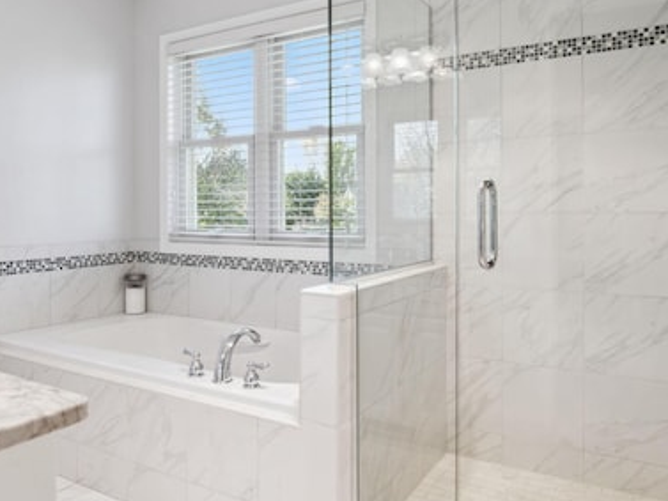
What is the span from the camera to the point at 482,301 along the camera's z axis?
2.38 meters

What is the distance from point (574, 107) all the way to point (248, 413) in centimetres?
161

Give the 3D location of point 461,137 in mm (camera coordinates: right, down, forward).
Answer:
(502, -453, 2326)

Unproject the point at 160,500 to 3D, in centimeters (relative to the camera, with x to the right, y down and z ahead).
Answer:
(-66, 94, 223)

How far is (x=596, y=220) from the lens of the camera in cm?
212

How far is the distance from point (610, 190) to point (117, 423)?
2.05m

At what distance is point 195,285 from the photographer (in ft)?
11.1

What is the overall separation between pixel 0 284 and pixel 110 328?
59 centimetres

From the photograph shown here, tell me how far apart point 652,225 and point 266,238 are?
1832 millimetres

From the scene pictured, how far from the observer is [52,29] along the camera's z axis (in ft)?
9.93

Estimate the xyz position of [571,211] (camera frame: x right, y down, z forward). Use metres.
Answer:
(0.86, -0.15, 2.17)

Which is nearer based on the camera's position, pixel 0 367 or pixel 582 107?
pixel 582 107

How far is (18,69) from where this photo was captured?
287cm

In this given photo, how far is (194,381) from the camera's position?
86.2 inches

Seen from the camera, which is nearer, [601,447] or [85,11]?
[601,447]

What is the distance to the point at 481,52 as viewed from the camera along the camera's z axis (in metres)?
2.39

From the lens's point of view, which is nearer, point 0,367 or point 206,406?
point 206,406

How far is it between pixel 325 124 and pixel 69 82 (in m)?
1.47

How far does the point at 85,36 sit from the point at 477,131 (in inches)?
90.6

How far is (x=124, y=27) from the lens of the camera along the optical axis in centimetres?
346

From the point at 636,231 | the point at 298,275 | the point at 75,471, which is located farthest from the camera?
the point at 298,275

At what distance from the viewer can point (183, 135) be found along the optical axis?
343 cm

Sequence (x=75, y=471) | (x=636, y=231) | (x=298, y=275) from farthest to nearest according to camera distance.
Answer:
(x=298, y=275), (x=75, y=471), (x=636, y=231)
